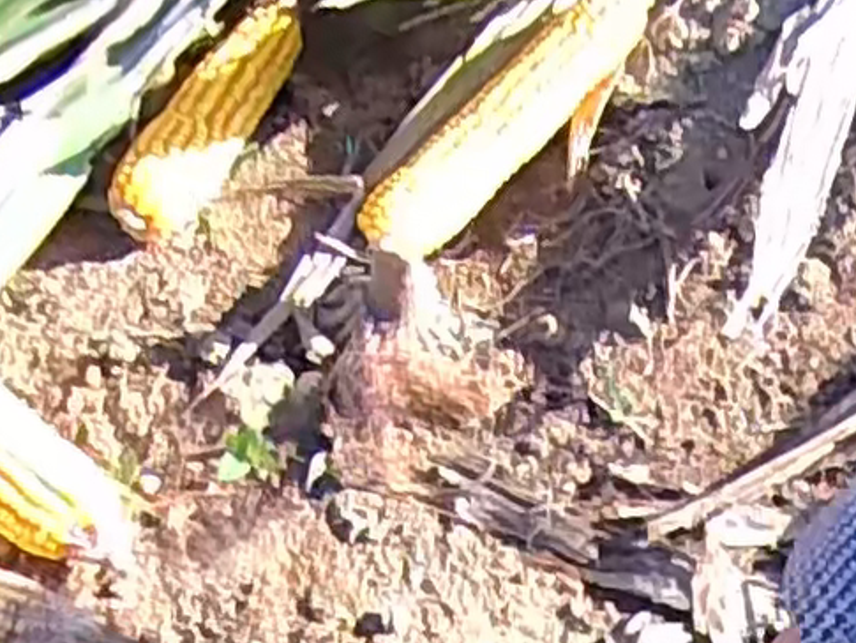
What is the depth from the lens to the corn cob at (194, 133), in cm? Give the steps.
Opposite edges: (300, 16), (121, 228)
Physical span parallel to the image plane ≈ 17.5 cm
Apparent span = √((300 − 121)² + (228 − 16)²) = 277 px
Focal length ≈ 1200 px
Depth = focal length × physical span / apparent span = 1200 × 17.5 / 277 = 75.8 cm
